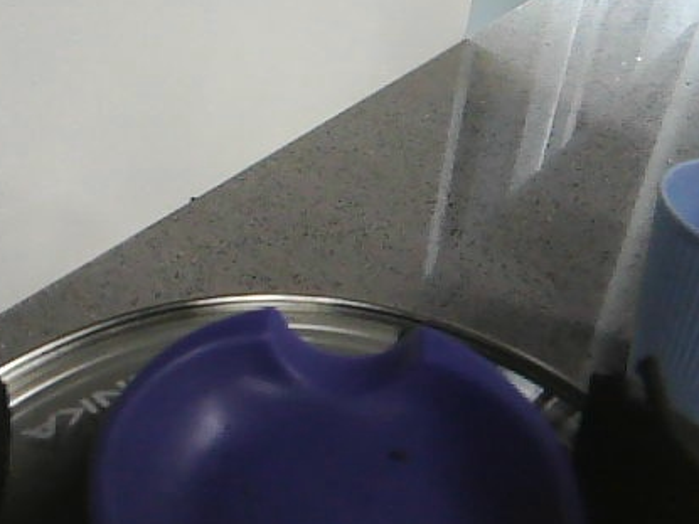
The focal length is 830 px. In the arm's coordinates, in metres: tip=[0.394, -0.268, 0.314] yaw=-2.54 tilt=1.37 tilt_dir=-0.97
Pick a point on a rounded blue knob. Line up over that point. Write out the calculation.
Rounded blue knob: at (332, 484)
Where the gripper would land: (295, 425)
Error right in the picture ≈ 0.005 m
Error up in the picture ≈ -0.008 m
Picture right, in the arm's axes = (cos(yaw), sin(yaw)) = (cos(-2.54), sin(-2.54)) = (-0.824, -0.566)
Picture up, in the arm's axes = (-sin(yaw), cos(yaw)) = (0.566, -0.824)
Move = error right · picture right + error up · picture up = 0.005 · (-0.824, -0.566) + (-0.008) · (0.566, -0.824) = (-0.009, 0.004) m
Goal = tip + move = (0.394, -0.268) + (-0.009, 0.004) = (0.385, -0.264) m
Length of the move = √((-0.009)² + 0.004²) = 0.010 m
Lined up before the move (within 0.02 m)? 0.010 < 0.02, so yes
